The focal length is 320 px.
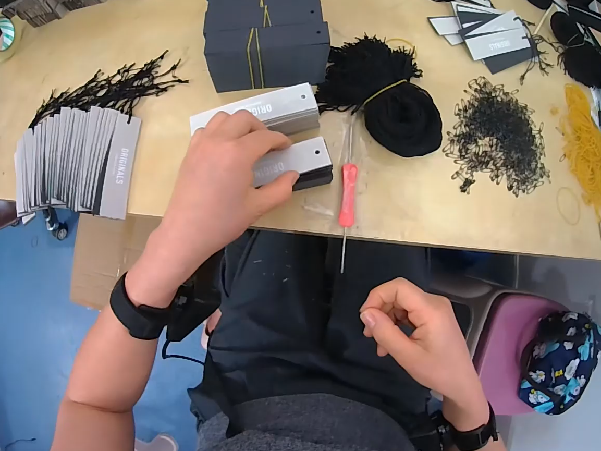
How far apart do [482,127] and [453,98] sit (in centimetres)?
5.1

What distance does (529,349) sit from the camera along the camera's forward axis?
526mm

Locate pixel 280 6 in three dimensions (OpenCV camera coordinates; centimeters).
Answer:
(-2.0, -23.4, 28.4)

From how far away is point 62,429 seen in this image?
189mm

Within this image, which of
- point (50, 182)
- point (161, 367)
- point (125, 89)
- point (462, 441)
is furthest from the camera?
point (161, 367)

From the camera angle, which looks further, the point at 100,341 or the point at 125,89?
the point at 125,89

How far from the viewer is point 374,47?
0.332 metres

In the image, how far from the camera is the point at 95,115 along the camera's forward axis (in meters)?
0.320

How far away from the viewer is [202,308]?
278mm

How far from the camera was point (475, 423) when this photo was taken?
0.240 m

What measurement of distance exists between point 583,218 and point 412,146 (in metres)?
0.287

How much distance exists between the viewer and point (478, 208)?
318mm

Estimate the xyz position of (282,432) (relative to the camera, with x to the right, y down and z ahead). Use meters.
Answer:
(-0.019, 0.238, 0.313)

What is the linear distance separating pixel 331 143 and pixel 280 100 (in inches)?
2.84

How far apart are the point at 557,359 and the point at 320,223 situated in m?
0.572

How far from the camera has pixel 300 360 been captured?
1.372ft

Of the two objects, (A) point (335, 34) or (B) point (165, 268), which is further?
(A) point (335, 34)

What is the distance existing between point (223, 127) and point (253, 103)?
0.067 meters

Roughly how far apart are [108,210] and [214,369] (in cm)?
27.4

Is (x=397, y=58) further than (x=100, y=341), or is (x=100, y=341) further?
(x=397, y=58)

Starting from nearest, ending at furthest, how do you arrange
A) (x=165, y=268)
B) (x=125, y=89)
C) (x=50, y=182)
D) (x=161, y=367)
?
(x=165, y=268) < (x=50, y=182) < (x=125, y=89) < (x=161, y=367)

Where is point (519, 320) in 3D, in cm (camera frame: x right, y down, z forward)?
(48.2, 20.6, 56.1)

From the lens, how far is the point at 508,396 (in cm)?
56.2
